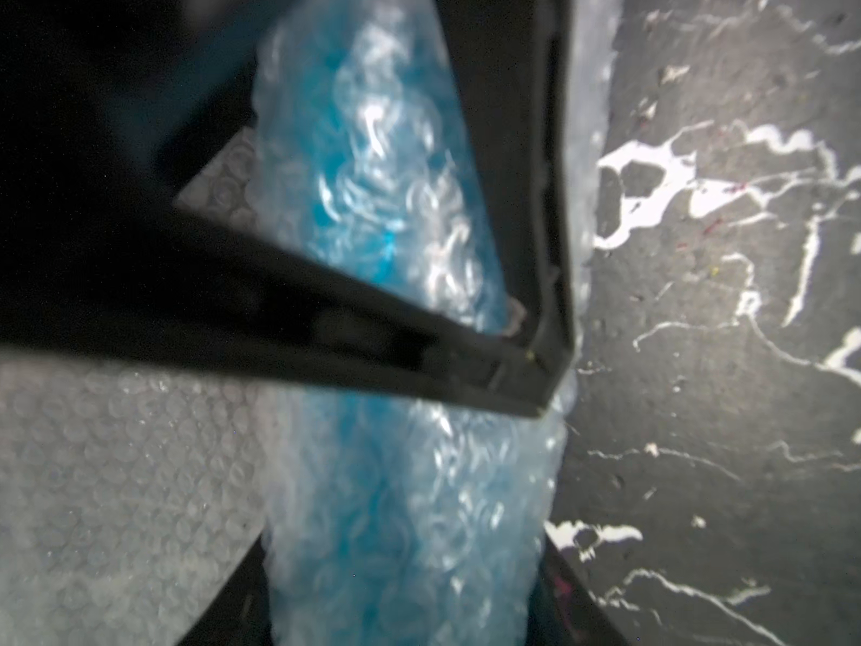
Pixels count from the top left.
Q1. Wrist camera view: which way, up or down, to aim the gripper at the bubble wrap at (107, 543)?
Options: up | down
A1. down

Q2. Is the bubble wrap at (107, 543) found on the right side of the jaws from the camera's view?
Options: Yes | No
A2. No

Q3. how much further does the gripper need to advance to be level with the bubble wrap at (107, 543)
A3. 4 cm.

